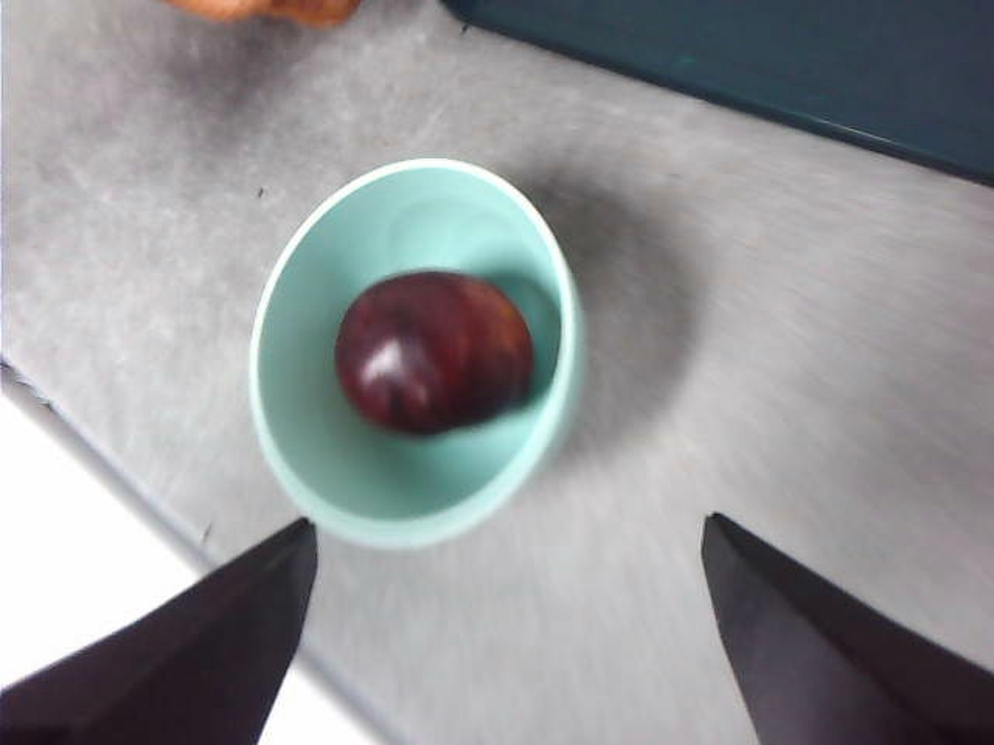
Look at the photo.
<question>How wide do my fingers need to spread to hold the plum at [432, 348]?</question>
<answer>roughly 6.5 centimetres</answer>
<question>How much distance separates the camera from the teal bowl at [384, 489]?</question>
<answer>Roughly 24.4 centimetres from the viewpoint.</answer>
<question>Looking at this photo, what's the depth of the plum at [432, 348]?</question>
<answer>The plum at [432, 348] sits about 21.0 centimetres away.</answer>
